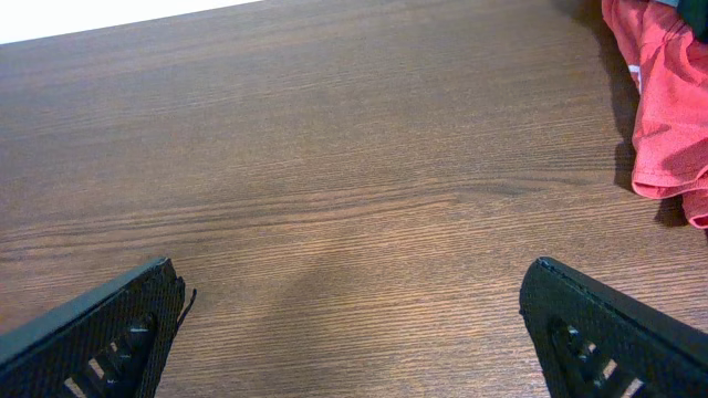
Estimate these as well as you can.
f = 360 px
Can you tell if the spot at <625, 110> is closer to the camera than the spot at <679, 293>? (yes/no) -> No.
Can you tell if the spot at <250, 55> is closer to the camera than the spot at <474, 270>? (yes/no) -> No.
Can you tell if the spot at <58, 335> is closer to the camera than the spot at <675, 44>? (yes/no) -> Yes.
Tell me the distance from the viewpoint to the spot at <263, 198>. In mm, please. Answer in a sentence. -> The spot at <263, 198> sits about 299 millimetres away.
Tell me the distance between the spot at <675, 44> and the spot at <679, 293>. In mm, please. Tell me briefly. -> Approximately 219 millimetres.
